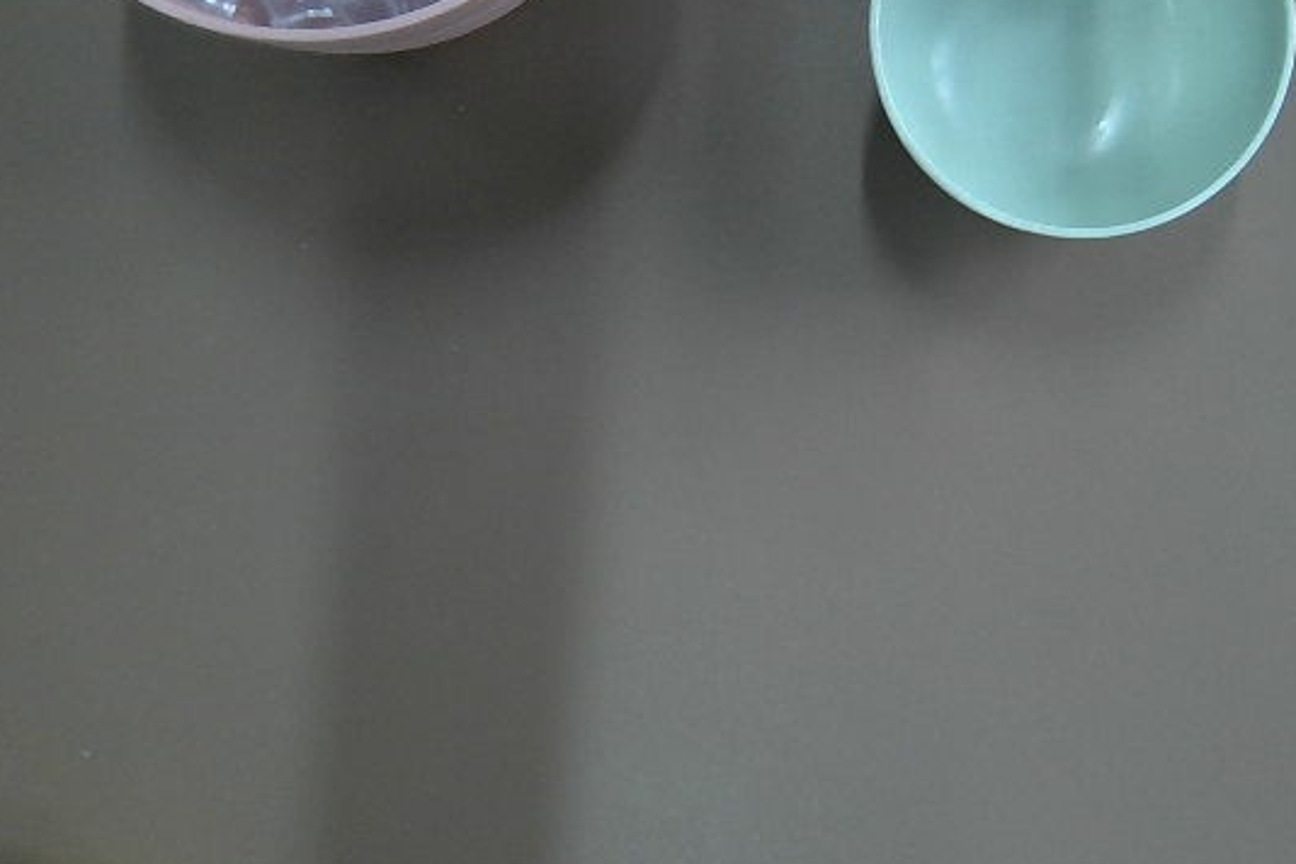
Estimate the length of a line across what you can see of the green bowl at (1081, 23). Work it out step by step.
True size ≈ 13.5 cm
Opposite edges: (870, 27), (1294, 27)
Size in the image = 1294 − 870 = 424 px
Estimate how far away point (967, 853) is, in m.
0.410
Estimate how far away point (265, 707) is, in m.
0.410
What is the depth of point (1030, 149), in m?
0.408
